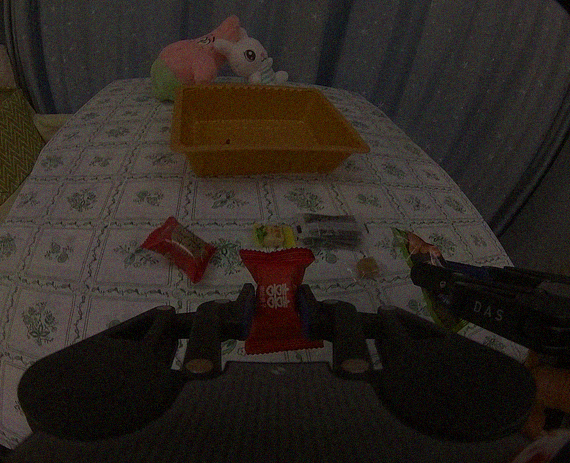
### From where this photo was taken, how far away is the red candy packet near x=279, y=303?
13.1 centimetres

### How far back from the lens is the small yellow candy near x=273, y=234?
28.7 centimetres

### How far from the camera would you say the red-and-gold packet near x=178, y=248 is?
23.0 centimetres

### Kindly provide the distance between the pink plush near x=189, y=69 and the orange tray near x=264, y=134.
21.1 centimetres

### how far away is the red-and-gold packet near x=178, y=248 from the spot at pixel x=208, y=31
83.8 centimetres

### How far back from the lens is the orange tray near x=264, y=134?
44.9 centimetres

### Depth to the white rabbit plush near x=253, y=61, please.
50.0 centimetres

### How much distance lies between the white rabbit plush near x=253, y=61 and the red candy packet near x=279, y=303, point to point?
54.6 centimetres

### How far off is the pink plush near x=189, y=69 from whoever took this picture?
44.1 centimetres

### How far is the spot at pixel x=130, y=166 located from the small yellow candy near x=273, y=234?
24.0 centimetres

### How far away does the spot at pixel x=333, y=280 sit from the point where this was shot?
27.3 centimetres

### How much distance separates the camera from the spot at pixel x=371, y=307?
25.5 centimetres

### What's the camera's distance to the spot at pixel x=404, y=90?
79.9 centimetres

